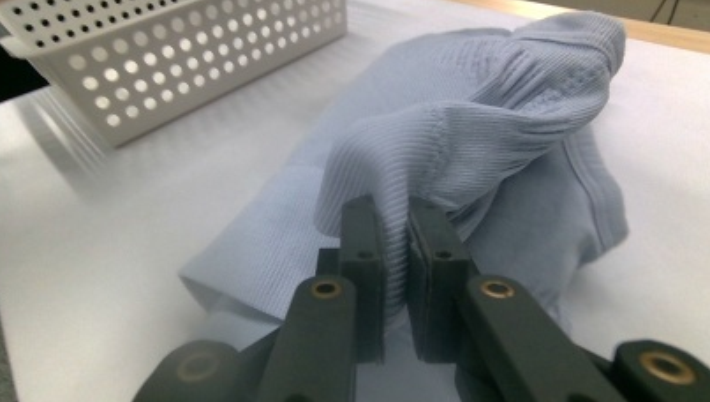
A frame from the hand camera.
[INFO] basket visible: Y
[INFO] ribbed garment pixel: x=483, y=117
